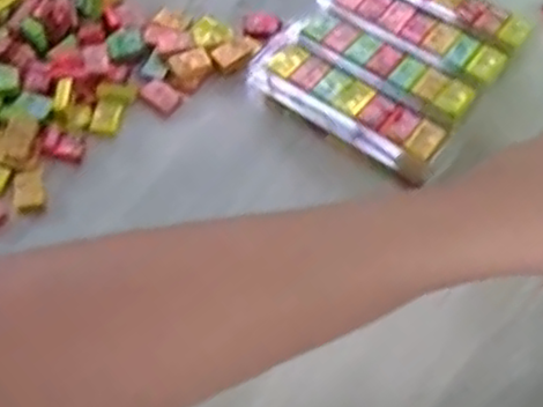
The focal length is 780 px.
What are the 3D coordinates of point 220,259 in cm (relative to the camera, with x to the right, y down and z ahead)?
(-2.2, 2.4, 33.4)

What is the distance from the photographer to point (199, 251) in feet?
1.09

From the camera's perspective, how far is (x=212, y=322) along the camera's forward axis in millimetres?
337

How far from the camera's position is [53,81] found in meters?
0.52

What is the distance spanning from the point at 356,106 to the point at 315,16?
8.1 cm

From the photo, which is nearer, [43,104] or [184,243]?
[184,243]

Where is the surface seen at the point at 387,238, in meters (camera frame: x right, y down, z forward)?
(0.051, 0.016, 0.347)

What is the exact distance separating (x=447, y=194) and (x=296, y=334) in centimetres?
9.3

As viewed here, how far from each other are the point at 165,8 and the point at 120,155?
0.13 m

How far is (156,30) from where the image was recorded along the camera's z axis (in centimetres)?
55.7

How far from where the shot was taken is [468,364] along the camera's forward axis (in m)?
0.43

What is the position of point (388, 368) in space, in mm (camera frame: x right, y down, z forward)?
(63, 89, 423)

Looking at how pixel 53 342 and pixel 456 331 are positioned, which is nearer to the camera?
pixel 53 342

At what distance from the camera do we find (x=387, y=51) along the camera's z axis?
1.688ft

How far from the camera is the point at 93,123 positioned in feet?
1.70

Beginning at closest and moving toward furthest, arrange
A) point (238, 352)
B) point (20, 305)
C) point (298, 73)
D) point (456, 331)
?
1. point (20, 305)
2. point (238, 352)
3. point (456, 331)
4. point (298, 73)

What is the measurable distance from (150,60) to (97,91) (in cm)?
4.4

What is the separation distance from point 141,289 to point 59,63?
0.26 metres

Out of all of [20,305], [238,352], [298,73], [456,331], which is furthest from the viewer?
[298,73]

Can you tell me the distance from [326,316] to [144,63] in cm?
26.9

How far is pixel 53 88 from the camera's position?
1.717 ft

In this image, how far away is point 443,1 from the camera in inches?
21.13
